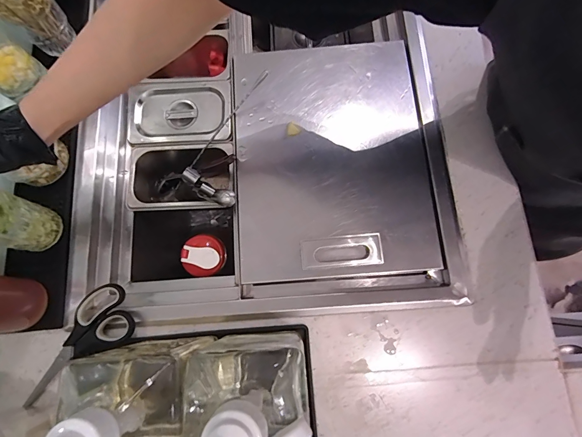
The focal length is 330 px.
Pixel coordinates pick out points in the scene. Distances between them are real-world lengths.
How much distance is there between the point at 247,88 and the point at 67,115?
0.254 metres

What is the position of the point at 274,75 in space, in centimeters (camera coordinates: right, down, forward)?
(-2.5, -21.8, 50.4)

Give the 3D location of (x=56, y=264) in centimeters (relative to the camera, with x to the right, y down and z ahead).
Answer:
(-31.4, 6.1, 44.3)

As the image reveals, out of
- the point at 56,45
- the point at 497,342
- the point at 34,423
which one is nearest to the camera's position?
the point at 34,423

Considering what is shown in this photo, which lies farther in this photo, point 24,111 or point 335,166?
point 335,166

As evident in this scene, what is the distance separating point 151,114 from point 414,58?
42.1 centimetres

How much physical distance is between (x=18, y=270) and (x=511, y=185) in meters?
0.668

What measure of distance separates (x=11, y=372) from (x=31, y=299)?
95mm

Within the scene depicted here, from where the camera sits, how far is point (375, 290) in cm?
44.1

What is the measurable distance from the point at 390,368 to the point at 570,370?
0.214 m

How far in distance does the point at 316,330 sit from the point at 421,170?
0.261m

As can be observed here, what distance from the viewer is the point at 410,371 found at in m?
0.405

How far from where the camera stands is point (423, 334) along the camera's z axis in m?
0.413

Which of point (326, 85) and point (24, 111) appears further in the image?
point (326, 85)

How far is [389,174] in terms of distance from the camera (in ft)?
1.528

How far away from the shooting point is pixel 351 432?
39.1cm

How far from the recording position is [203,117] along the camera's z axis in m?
0.537

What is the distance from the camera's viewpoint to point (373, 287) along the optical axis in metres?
0.446

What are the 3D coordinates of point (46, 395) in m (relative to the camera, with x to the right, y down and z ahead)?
(-0.301, 0.217, 0.406)

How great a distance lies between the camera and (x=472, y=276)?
1.393ft

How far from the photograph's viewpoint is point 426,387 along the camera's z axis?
400mm

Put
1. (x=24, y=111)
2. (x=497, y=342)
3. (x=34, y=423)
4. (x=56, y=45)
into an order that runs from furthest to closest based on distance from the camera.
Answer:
(x=56, y=45) → (x=497, y=342) → (x=34, y=423) → (x=24, y=111)
